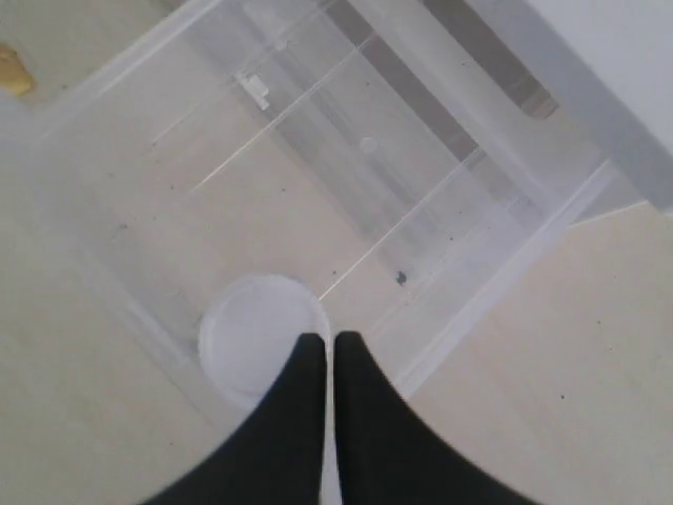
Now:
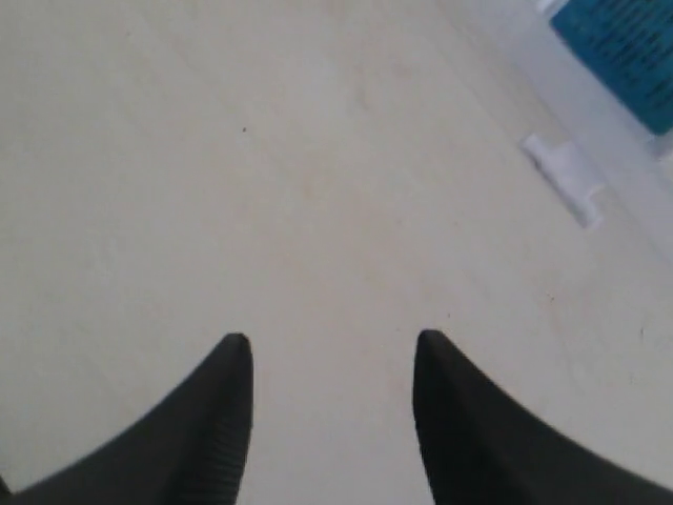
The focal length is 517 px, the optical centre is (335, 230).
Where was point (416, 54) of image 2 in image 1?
[132, 206]
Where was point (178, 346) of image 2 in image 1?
out of view
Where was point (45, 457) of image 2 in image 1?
out of view
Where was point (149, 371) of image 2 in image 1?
out of view
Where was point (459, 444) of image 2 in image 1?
on the gripper
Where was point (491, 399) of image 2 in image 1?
on the gripper
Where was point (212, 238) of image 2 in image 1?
out of view
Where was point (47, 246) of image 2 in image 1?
out of view
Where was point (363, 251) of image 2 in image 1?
[80, 391]
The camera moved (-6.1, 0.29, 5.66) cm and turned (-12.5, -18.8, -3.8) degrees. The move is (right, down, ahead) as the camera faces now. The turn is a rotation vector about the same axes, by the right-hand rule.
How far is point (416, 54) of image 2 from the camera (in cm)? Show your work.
Match in image 1: (132, 206)
Lens distortion: small
Without the rotation = (132, 206) rotated by (12.5, 18.8, 3.8) degrees = (314, 87)
Shift in x = 314 - 416 = -102 px
Pixels from centre = 314 - 335 = -21 px
Depth = (focal length * move right - pixels from centre * move ahead) / shift = (517 * (-6.1) - (-21) * 5.66) / (-102) = (-3153.7 - (-118.86)) / (-102) = -3034.84 / (-102) = 29.8 cm
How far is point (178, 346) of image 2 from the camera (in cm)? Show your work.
Match in image 1: out of view, so can't triangulate
Depth: about 30.9 cm
